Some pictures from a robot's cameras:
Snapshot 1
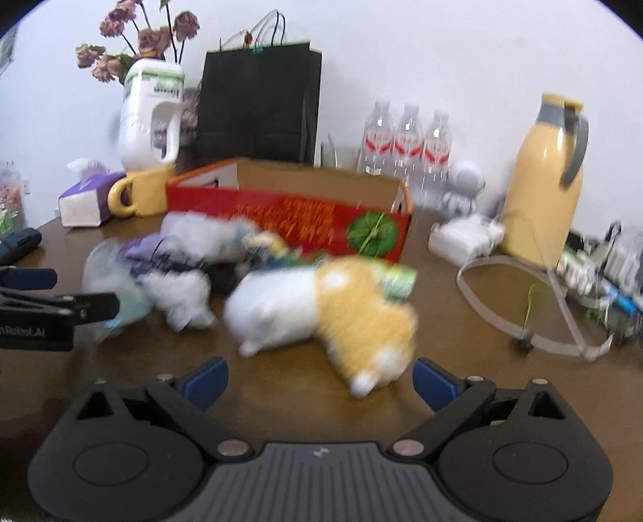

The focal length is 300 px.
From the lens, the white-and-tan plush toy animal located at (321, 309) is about 22.0cm away.
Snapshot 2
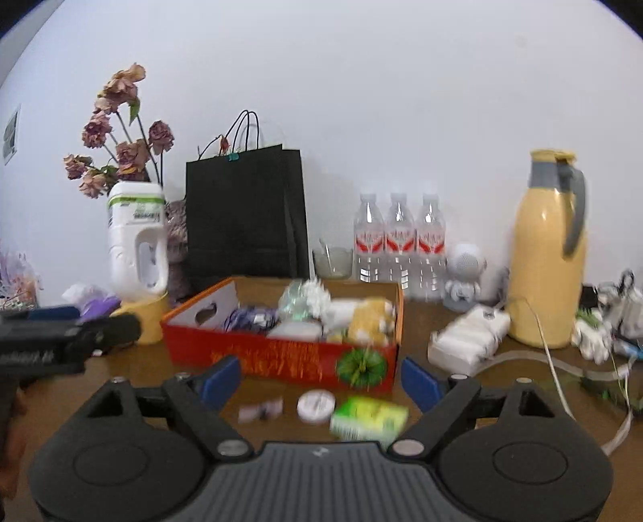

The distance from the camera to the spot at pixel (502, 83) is 43.8cm.
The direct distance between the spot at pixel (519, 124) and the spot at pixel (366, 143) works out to 35.0cm.
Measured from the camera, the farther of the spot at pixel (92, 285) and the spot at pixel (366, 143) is the spot at pixel (366, 143).
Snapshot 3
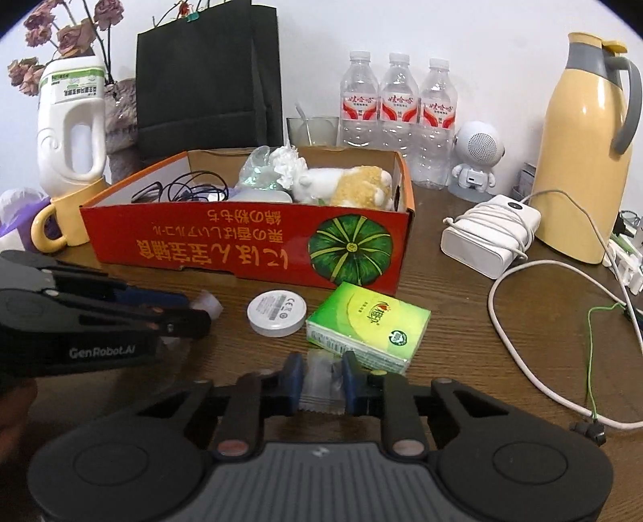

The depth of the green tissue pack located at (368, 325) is 16.9cm.
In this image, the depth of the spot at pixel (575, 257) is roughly 28.0cm.
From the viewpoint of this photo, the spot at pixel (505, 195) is 47.1cm away.
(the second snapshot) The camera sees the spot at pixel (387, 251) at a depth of 58.2cm.
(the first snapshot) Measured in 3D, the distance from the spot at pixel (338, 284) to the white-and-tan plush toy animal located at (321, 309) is 2.2cm.
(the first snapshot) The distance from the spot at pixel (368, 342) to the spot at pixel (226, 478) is 15.8cm.
